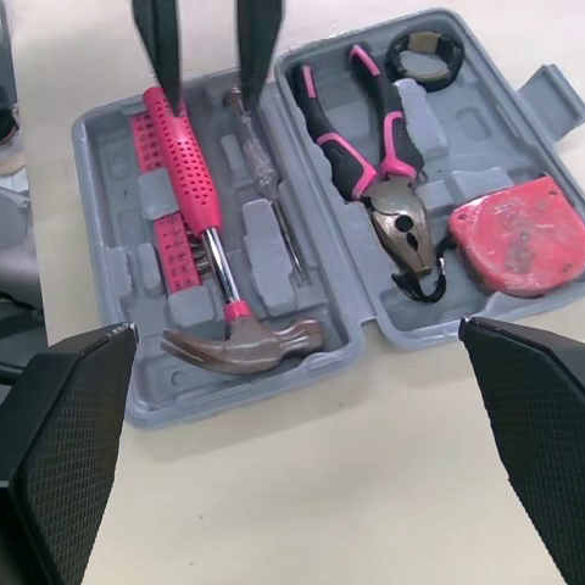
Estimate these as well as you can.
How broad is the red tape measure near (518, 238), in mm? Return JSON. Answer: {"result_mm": 57}
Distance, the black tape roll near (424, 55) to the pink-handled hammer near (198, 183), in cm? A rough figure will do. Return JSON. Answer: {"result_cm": 16}
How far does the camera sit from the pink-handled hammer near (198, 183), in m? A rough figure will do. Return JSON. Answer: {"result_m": 0.25}
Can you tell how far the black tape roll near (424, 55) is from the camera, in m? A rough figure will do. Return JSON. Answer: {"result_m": 0.29}
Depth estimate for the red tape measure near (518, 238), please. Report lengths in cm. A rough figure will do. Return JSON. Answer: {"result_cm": 22}
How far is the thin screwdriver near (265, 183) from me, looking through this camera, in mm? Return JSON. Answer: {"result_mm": 257}
